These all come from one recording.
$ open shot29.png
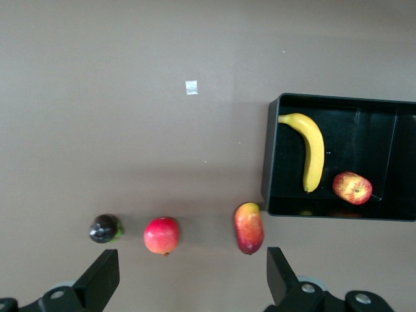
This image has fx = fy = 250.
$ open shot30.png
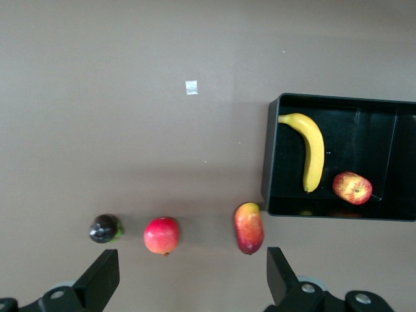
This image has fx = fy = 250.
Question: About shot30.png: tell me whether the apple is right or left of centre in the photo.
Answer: right

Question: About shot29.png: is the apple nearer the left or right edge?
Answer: right

